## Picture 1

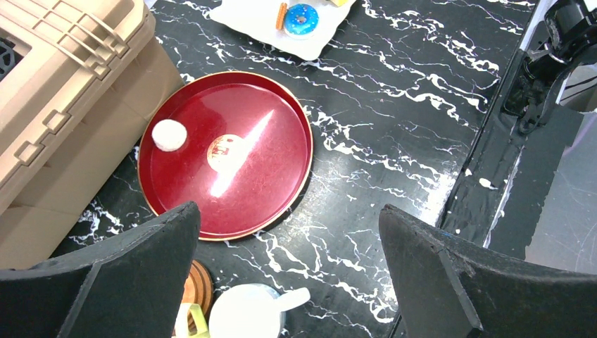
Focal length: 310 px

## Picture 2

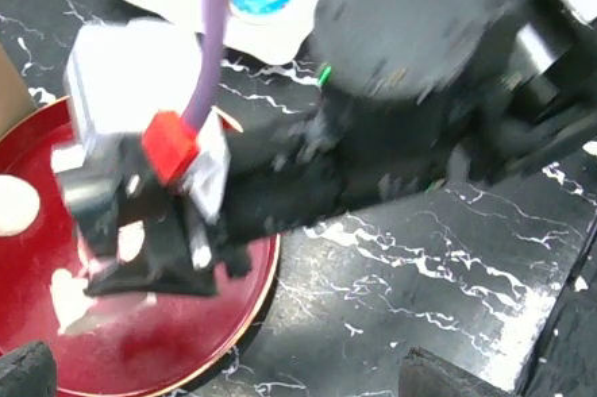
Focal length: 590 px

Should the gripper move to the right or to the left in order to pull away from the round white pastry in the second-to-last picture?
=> right
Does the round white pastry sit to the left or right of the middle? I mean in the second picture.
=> left
